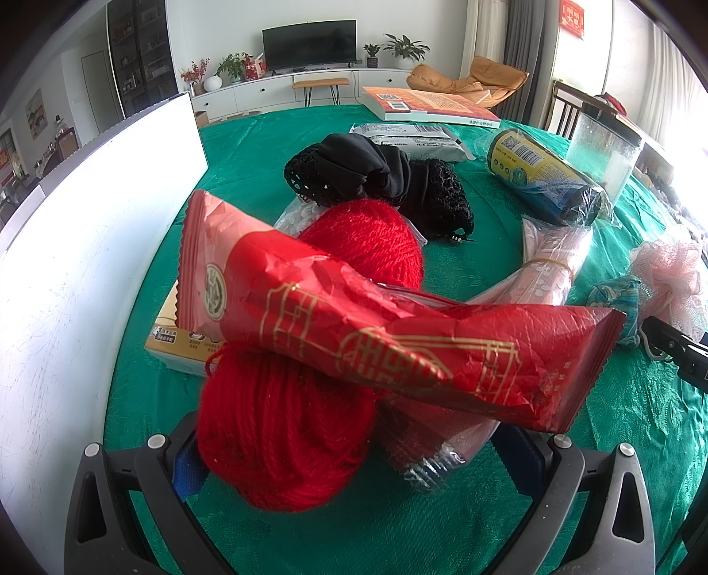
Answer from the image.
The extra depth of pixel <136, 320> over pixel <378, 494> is 4.6 cm.
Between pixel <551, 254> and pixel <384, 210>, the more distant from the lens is pixel <551, 254>.
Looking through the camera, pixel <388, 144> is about 22.5 cm away.
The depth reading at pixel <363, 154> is 9.2 cm.
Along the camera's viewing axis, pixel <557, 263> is 11.4 cm out.
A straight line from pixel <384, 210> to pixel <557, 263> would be 9.8 cm long.
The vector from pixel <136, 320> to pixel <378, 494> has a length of 16.8 cm.
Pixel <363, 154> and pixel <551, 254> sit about 11.4 cm from each other.
